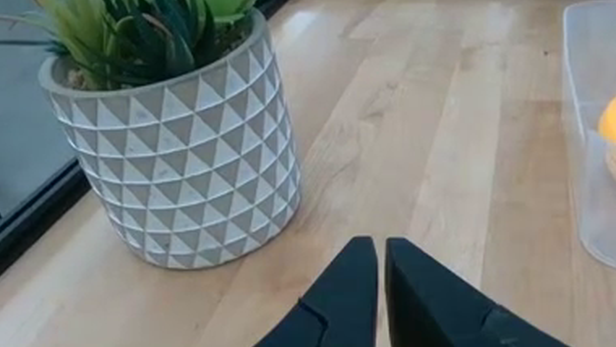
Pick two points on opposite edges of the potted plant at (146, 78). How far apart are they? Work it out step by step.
Actual span ≈ 12.6 cm
Edges: (62, 124), (261, 16)
Apparent span = √((261 − 62)² + (124 − 16)²) = 226 px
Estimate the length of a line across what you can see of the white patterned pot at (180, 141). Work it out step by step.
Actual span ≈ 12.4 cm
Edges: (85, 173), (290, 126)
Apparent span = √((290 − 85)² + (173 − 126)²) = 210 px
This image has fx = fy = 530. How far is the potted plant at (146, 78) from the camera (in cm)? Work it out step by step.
Distance from the camera = focal length × actual span ÷ apparent span = 530 × 12.6 ÷ 226 = 29.5 cm
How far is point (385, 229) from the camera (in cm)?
34.0
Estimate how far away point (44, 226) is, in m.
0.388
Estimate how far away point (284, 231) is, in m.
0.352
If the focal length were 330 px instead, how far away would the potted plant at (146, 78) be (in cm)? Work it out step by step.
Distance from the camera = focal length × actual span ÷ apparent span = 330 × 12.6 ÷ 226 = 18.4 cm
